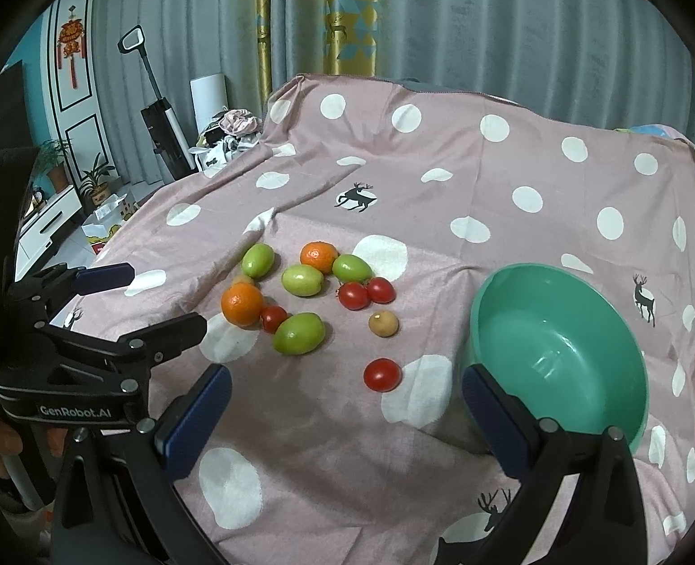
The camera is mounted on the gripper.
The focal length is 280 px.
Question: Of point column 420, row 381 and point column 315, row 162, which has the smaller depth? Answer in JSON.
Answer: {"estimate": "point column 420, row 381"}

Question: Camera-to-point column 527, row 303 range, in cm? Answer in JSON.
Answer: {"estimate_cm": 26.2}

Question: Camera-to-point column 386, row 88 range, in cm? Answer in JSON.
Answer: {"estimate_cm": 52.7}

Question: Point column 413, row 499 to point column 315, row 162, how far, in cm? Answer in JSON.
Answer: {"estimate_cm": 62.5}

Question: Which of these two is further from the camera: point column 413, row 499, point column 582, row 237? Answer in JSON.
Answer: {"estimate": "point column 582, row 237"}

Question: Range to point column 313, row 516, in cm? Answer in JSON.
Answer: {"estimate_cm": 12.6}

